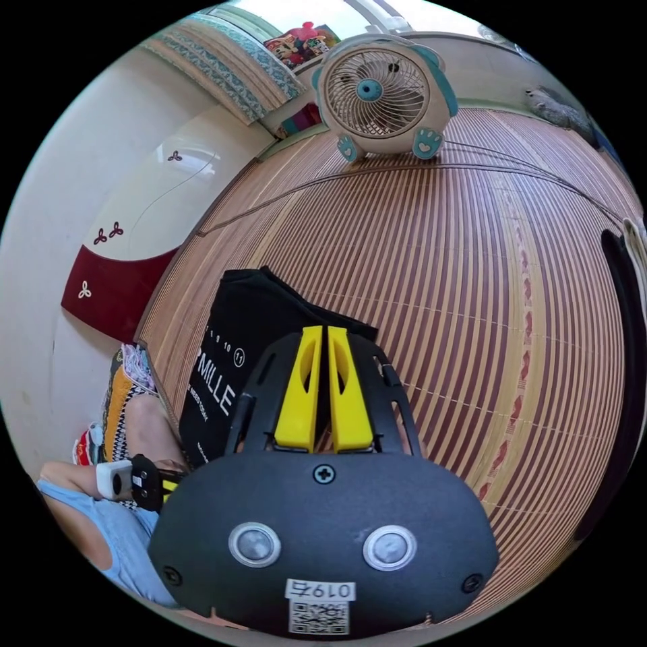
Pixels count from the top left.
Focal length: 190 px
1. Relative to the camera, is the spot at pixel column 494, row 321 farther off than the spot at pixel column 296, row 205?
No.
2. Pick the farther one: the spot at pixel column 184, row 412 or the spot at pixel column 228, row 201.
Probably the spot at pixel column 228, row 201.
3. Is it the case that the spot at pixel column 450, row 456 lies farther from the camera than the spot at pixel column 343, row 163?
No.
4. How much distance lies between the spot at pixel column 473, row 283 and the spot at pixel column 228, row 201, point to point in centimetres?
roughly 188.4cm
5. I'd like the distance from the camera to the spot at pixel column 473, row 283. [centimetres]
The spot at pixel column 473, row 283 sits about 24.1cm away.
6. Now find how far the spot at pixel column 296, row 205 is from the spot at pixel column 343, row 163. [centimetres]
About 27.3cm, straight-line.
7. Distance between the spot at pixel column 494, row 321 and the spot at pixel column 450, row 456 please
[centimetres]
19.5cm
